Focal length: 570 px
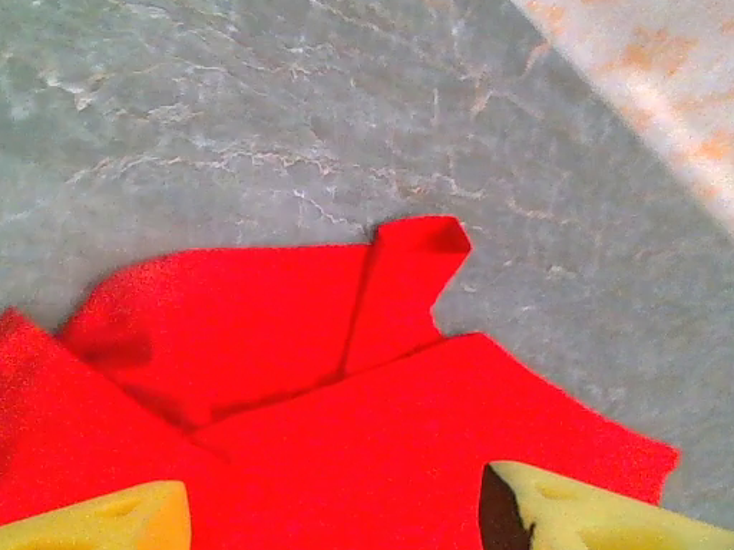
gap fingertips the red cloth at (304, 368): 20.5 centimetres
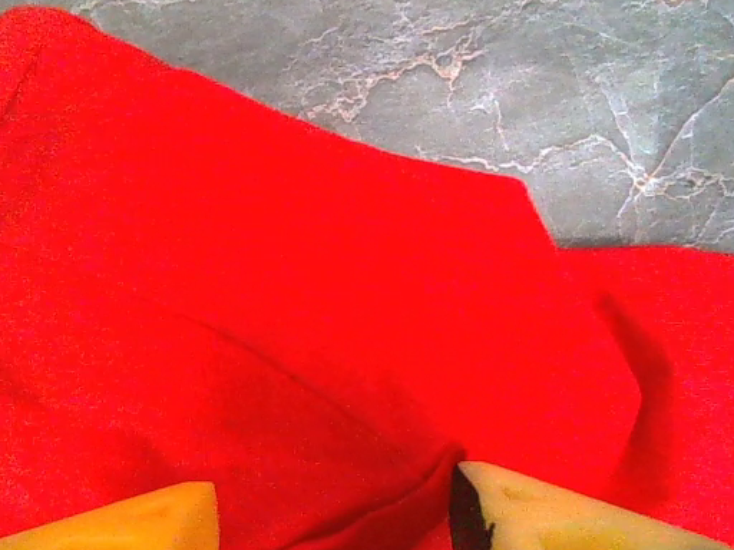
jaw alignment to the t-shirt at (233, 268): 2.0 centimetres left / 2.6 centimetres up
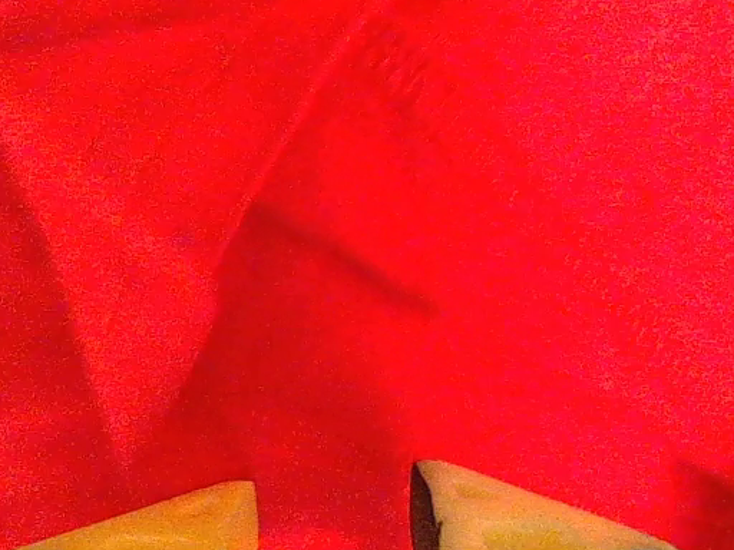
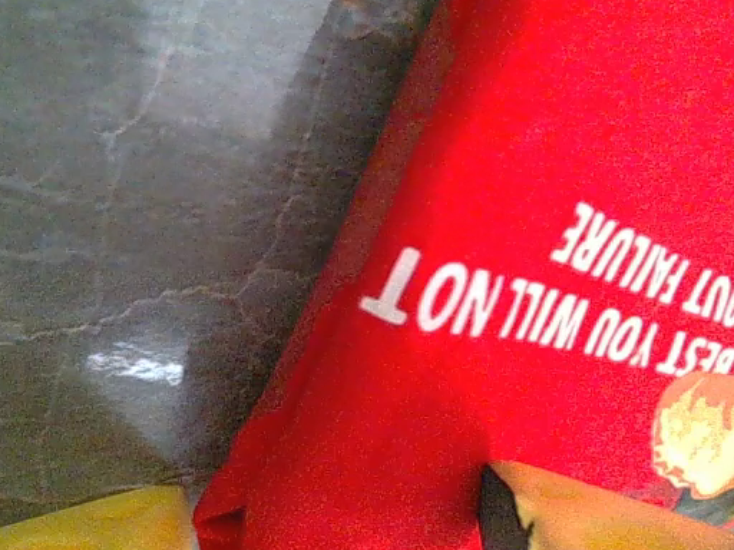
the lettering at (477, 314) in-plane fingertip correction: 2.1 centimetres right / 3.2 centimetres up
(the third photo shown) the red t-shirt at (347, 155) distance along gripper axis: 2.1 centimetres
